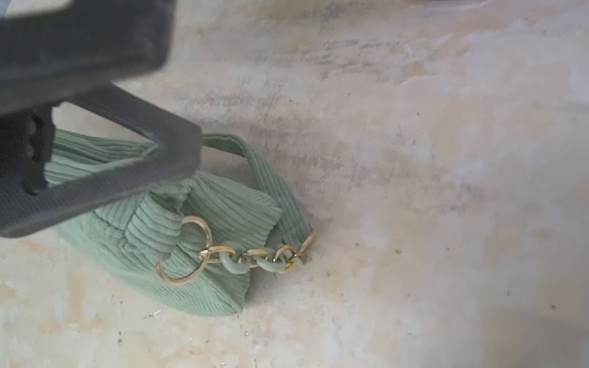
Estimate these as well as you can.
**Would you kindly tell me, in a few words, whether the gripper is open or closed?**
Unclear from this view

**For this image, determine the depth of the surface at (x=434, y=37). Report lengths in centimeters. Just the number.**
29.7

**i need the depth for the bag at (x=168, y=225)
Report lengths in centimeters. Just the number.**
19.2

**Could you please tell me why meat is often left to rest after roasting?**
Resting helps the meat keep more of its juices when it is carved.

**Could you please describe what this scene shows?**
A pale green, ribbed fabric bag with a strap, a gold-coloured ring and a chain lies on a mottled beige surface. Dark parts of what looks like a gripper reach in from the upper left, partly covering the bag. The rest of the surface is mostly empty, with some greyish marks and small specks.

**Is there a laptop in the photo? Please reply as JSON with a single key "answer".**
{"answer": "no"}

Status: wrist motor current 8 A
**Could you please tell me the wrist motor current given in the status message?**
The wrist motor current is 8 A.

